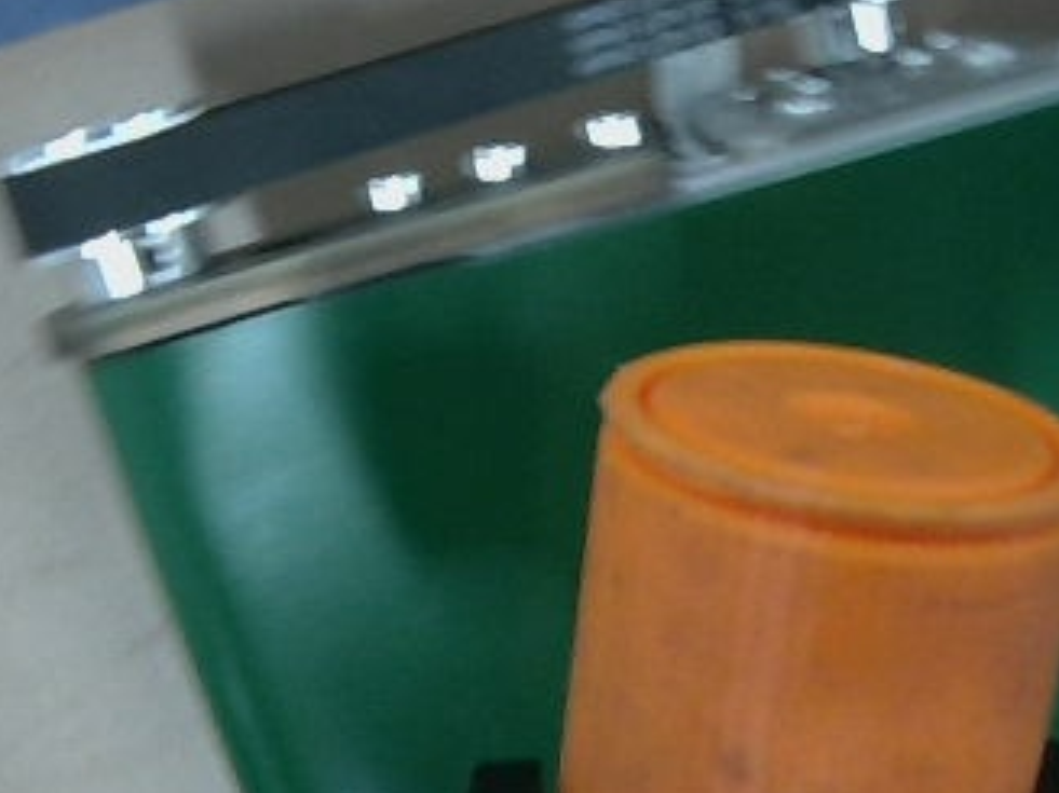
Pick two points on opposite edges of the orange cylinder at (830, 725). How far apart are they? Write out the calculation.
Physical size ≈ 4.4 cm
Opposite edges: (572, 696), (1042, 749)
Apparent size = √((1042 − 572)² + (749 − 696)²) = 473 px
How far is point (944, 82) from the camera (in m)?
0.199
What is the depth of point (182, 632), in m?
0.196
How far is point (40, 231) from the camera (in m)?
0.182
